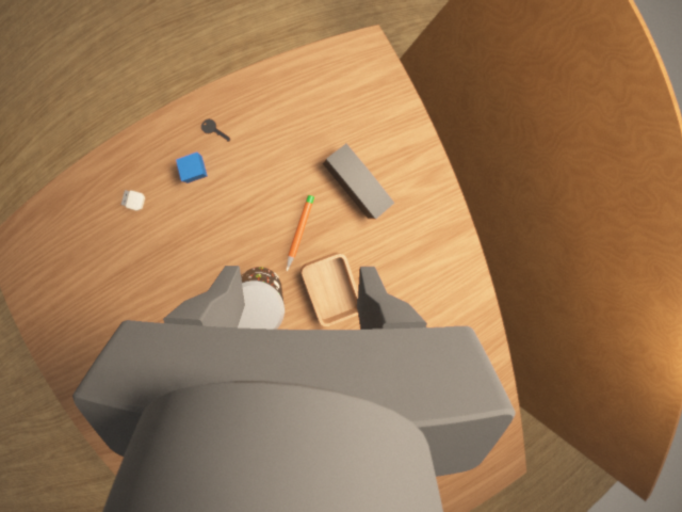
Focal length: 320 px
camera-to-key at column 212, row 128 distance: 16.4 inches
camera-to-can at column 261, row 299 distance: 13.4 inches
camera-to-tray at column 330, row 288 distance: 18.7 inches
